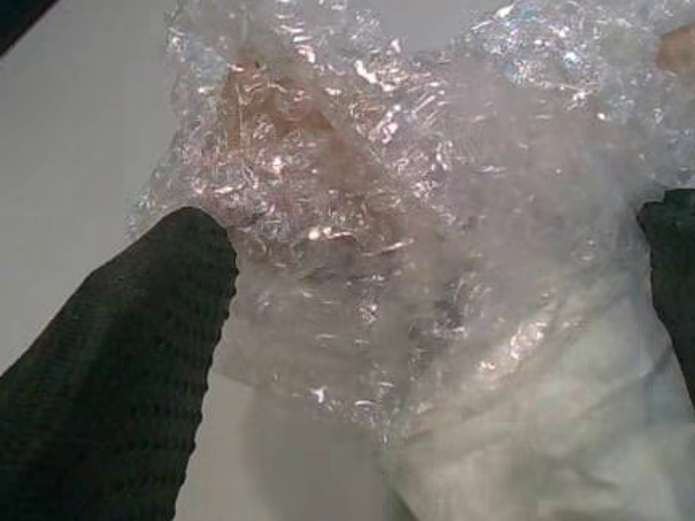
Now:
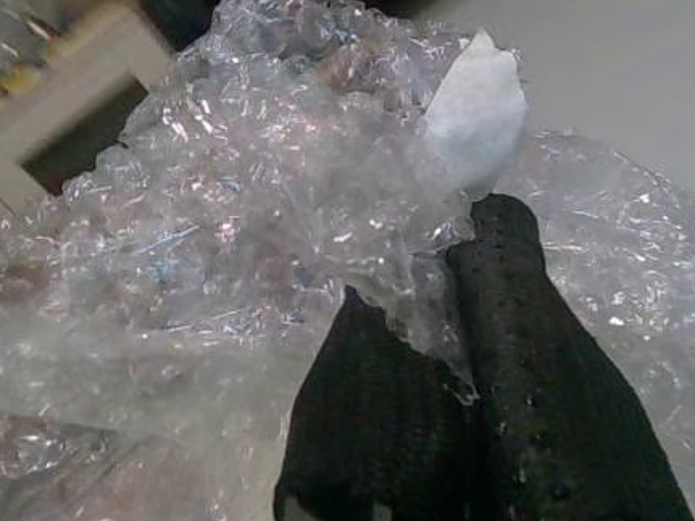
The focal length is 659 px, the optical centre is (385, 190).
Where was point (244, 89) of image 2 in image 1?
moved
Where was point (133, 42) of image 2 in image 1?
out of view
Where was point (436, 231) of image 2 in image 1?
moved
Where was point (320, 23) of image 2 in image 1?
moved
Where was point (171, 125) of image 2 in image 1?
moved
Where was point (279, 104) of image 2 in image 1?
moved
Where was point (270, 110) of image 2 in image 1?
moved
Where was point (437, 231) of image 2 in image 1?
moved
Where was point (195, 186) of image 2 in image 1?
moved
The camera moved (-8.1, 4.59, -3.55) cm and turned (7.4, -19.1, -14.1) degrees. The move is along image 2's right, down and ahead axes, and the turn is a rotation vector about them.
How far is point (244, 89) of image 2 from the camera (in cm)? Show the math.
In image 1: it moved, so can't triangulate
Estimated depth: about 11.4 cm
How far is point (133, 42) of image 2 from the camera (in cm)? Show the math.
In image 1: out of view, so can't triangulate
Estimated depth: about 93.9 cm
